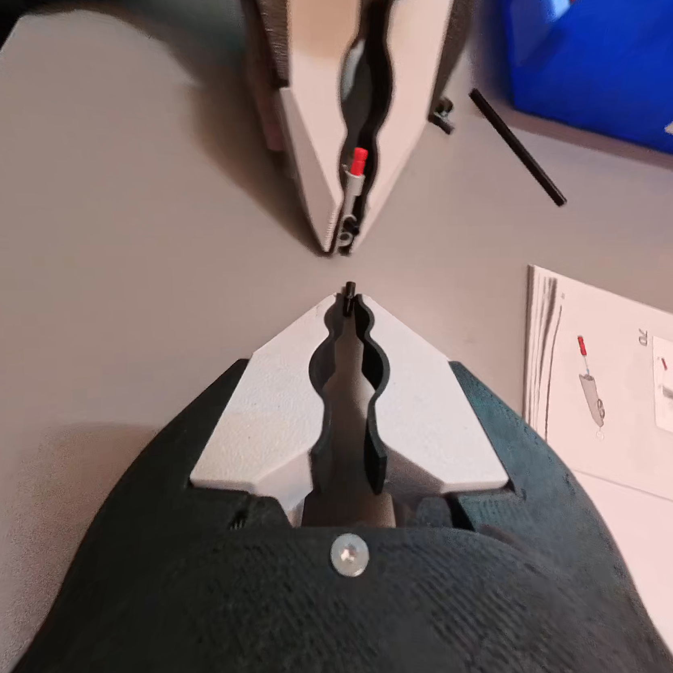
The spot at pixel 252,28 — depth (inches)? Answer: Estimated at 4.4 in.
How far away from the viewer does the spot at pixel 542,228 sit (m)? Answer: It's 0.192 m away.
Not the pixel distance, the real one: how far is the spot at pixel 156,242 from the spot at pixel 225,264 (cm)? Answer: Looks like 3.0 cm.
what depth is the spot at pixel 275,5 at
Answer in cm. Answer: I'd estimate 10.2 cm.
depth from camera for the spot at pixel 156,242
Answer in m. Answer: Roughly 0.146 m from the viewpoint.
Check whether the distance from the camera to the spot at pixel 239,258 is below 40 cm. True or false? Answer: true
